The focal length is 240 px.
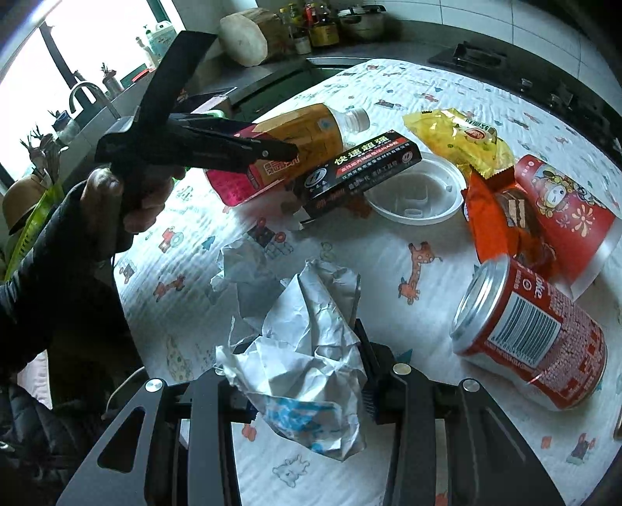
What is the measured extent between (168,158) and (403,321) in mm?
199

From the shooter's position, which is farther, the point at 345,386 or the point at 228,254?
the point at 228,254

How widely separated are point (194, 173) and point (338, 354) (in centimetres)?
35.6

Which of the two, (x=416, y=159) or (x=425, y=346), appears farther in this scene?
(x=416, y=159)

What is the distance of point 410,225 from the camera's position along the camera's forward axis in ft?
0.62

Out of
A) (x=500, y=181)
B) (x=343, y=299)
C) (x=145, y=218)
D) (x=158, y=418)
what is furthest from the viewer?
(x=145, y=218)

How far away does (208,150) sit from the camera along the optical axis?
0.14 meters

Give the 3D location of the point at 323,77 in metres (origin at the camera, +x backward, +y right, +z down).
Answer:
(-0.687, 0.051, -0.698)

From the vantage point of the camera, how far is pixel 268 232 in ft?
0.73

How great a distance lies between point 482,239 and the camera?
0.458 ft

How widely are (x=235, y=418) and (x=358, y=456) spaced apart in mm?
102

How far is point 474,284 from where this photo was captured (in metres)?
0.12

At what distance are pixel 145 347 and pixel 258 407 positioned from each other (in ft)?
0.66

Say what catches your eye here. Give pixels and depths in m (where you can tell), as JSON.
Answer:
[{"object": "orange wrapper", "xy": [494, 218], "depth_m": 0.125}, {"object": "yellow wrapper", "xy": [459, 140], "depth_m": 0.160}, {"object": "red cola can", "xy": [533, 343]}, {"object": "red paper cup", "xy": [564, 218]}, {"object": "white plastic lid", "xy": [416, 187], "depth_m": 0.195}]

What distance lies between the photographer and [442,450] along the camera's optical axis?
0.10 metres

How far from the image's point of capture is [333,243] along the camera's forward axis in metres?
0.20

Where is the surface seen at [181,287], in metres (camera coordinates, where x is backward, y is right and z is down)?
(-0.217, -0.129, 0.023)

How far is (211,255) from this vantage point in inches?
8.94
